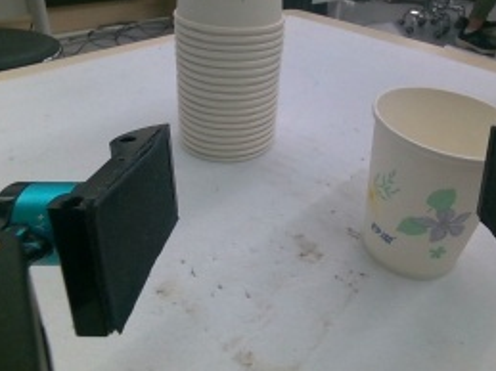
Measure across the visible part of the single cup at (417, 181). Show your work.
True span ≈ 9.6 cm
Edges: (383, 262), (456, 94)
Span in pixels = √((456 − 383)² + (262 − 94)²) = 183 px
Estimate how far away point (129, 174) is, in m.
0.078
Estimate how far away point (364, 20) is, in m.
3.203
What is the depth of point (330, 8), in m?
2.905
